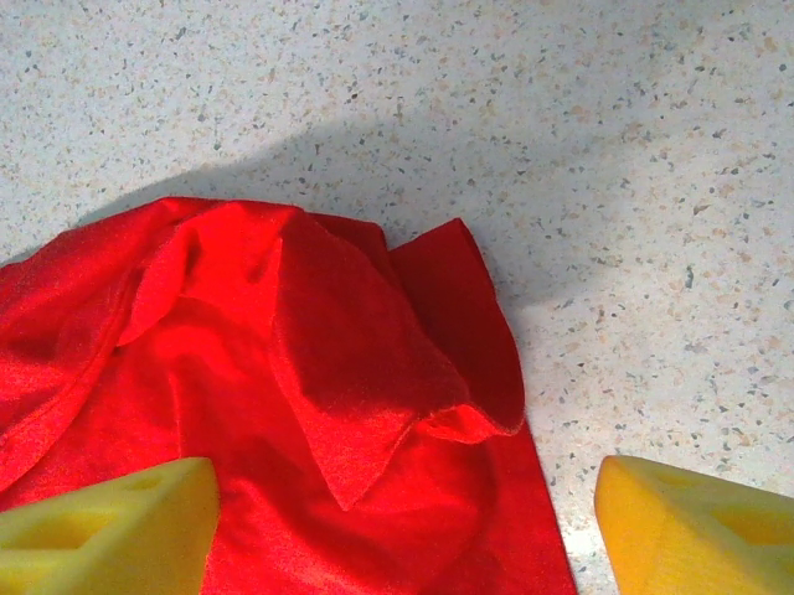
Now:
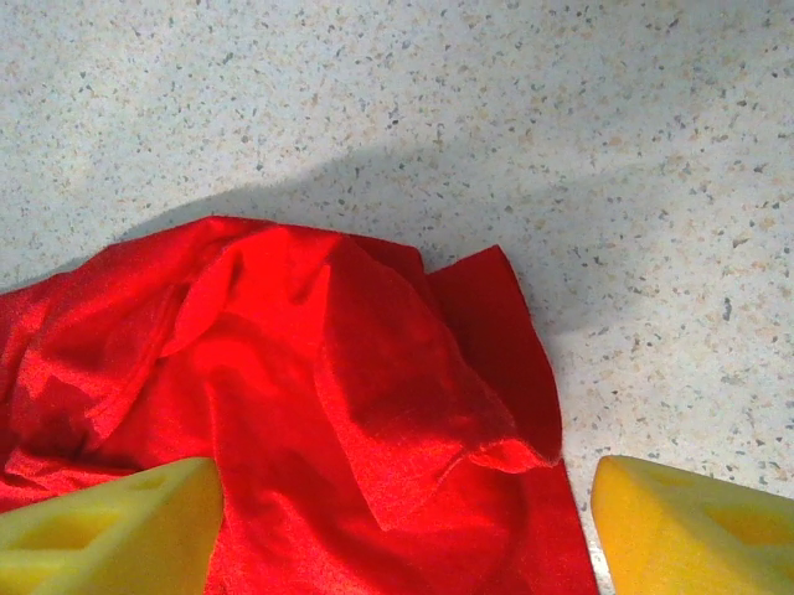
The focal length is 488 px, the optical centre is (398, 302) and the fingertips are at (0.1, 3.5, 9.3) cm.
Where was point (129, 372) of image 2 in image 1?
[84, 362]
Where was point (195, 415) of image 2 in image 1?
[158, 406]
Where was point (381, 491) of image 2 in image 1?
[337, 467]
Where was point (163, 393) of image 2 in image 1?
[122, 384]
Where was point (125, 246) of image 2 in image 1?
[77, 231]
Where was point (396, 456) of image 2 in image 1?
[348, 429]
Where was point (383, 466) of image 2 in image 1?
[337, 441]
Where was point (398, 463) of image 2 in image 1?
[350, 436]
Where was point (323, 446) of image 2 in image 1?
[289, 431]
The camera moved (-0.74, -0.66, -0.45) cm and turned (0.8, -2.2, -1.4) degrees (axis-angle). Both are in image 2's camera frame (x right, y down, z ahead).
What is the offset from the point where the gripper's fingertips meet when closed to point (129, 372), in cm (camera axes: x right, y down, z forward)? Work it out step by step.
Same point in image 1: (84, 362)
Lens distortion: small
With the camera's turn undone = (84, 362) rotated by (-0.8, 2.2, 1.4) degrees = (108, 360)
Disparity in x = 108 - 129 = -21 px
Pixels from centre = 108 - 398 = -290 px
Depth = (focal length * move right - pixels from centre * move ahead) / disparity = (488 * (-0.74) - (-290) * (-0.45)) / (-21) = (-361.12 - 130.5) / (-21) = -491.62 / (-21) = 23.4 cm
Right of the camera ~ -13.1 cm
Down from the camera ~ 3.4 cm
From the fingertips = (right, down, depth) - fingertips = (-13.1, 3.4, 23.4) - (0.1, 3.5, 9.3) = (-13.2, -0.1, 14.1) cm
If I closed now, would that point be between the fingertips? no
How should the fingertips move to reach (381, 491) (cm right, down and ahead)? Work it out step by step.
Same point in image 1: (337, 467)
Lens distortion: small
With the camera's turn undone = (337, 467) rotated by (-0.8, 2.2, 1.4) degrees = (352, 473)
Disparity in x = 352 - 381 = -29 px
Pixels from centre = 352 - 398 = -46 px
Depth = (focal length * move right - pixels from centre * move ahead) / disparity = (488 * (-0.74) - (-46) * (-0.45)) / (-29) = (-361.12 - 20.7) / (-29) = -381.82 / (-29) = 13.2 cm
Right of the camera = (x - centre x) * depth / focal length = (381 - 398) * 13.2 / 488 = -0.5 cm
Down from the camera = (y - centre y) * depth / focal length = (491 - 302) * 13.2 / 488 = 5.1 cm
From the fingertips = (right, down, depth) - fingertips = (-0.5, 5.1, 13.2) - (0.1, 3.5, 9.3) = (-0.6, 1.6, 3.9) cm
If I closed now, would that point be between the fingertips? no
